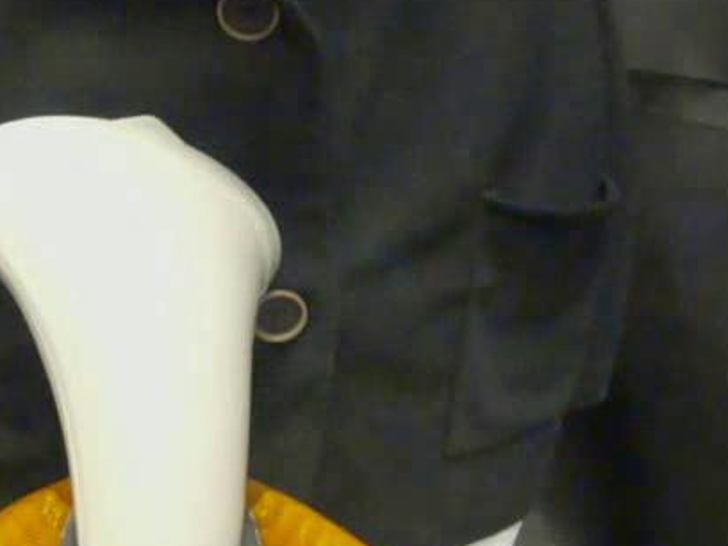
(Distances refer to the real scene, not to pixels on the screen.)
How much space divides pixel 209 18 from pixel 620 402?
24.40 inches

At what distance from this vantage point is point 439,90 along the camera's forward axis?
0.703 feet

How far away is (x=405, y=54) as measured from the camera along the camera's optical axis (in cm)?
20.4

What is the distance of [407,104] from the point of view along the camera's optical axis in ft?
0.688

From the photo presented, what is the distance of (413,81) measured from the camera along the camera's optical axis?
208mm

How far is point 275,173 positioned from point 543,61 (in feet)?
0.485

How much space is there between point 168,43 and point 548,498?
30.24 inches

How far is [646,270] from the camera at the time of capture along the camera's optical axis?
536mm

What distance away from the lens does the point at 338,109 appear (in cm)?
19.4

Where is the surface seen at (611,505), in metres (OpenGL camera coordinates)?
(0.340, -0.322, -0.616)

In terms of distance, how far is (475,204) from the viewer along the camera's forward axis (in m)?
0.234

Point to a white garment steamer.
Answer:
[131, 314]

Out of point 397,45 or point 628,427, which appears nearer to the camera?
point 397,45

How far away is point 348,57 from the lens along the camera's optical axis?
0.191m

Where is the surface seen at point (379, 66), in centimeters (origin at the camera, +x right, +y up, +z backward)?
(1.0, 8.5, -20.0)

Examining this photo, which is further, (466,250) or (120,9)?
(466,250)

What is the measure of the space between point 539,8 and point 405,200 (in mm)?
129
